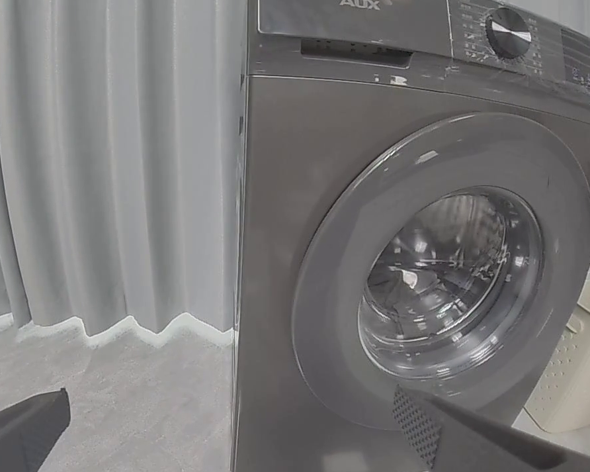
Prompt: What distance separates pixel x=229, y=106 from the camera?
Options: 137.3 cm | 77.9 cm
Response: 77.9 cm

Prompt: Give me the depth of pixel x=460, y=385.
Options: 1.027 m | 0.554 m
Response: 0.554 m

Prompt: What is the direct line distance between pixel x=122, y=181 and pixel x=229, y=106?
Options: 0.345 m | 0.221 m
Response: 0.345 m

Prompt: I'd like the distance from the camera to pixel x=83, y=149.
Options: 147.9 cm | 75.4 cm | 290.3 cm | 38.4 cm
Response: 75.4 cm

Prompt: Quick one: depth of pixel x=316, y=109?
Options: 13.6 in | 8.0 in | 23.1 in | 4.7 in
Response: 13.6 in

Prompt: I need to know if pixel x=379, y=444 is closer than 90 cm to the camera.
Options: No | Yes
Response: Yes

